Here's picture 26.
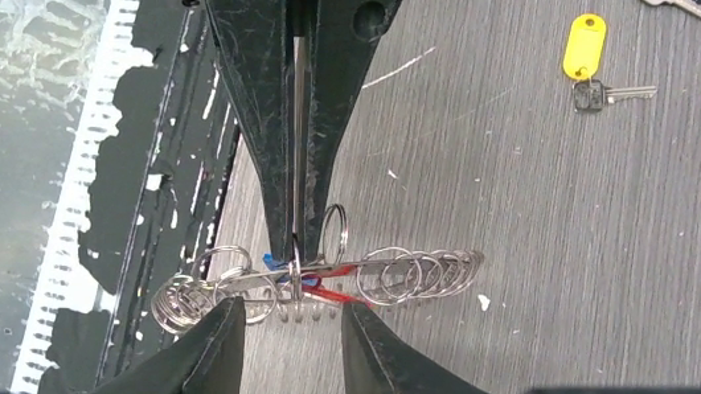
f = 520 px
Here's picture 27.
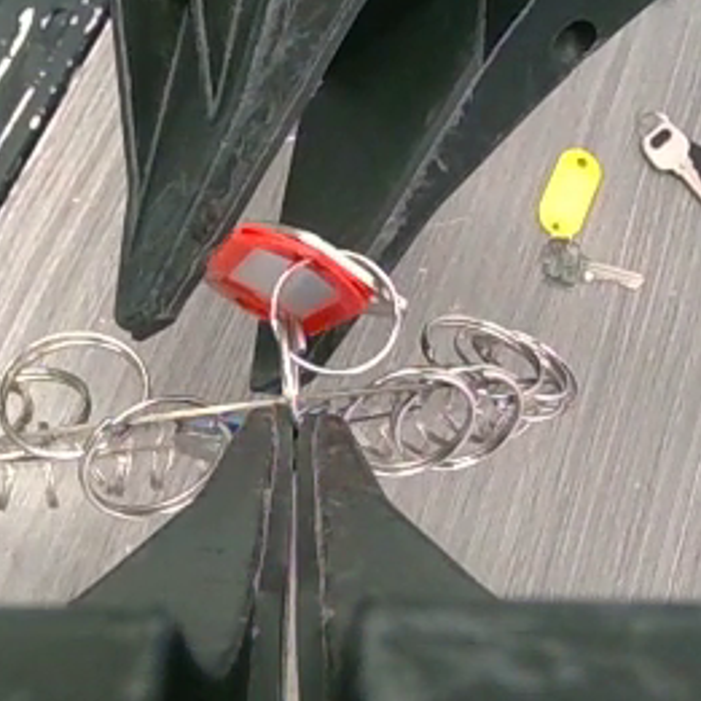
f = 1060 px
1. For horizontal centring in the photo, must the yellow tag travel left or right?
Left.
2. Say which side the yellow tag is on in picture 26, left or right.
Right.
